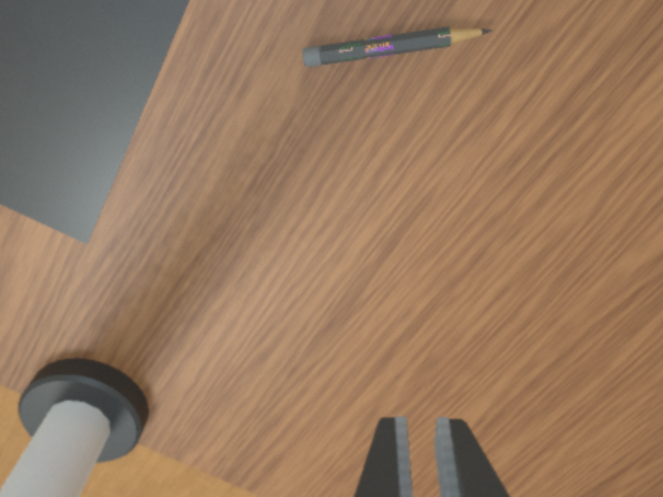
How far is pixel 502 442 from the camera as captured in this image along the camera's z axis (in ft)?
1.502

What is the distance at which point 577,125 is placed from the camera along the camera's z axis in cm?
32.9

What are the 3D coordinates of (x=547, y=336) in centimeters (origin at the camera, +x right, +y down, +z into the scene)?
(15.0, 6.1, 40.5)

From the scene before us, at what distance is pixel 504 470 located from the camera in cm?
47.4

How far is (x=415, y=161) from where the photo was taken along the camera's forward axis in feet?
1.132

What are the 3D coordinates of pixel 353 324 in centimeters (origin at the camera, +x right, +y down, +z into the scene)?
(1.5, 5.3, 40.7)

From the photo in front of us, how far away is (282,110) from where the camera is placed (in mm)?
333

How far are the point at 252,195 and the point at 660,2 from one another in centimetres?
24.5

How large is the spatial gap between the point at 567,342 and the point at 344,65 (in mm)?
245

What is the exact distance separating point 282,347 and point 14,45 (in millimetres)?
247

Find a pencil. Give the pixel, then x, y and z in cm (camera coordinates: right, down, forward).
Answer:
(388,45), at (2.9, -10.5, 30.4)

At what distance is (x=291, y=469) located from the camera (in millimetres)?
484

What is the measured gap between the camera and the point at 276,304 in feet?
1.318

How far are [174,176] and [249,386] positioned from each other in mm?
171

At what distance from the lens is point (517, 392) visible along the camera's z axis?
0.432 metres

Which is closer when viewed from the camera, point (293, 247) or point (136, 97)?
point (136, 97)
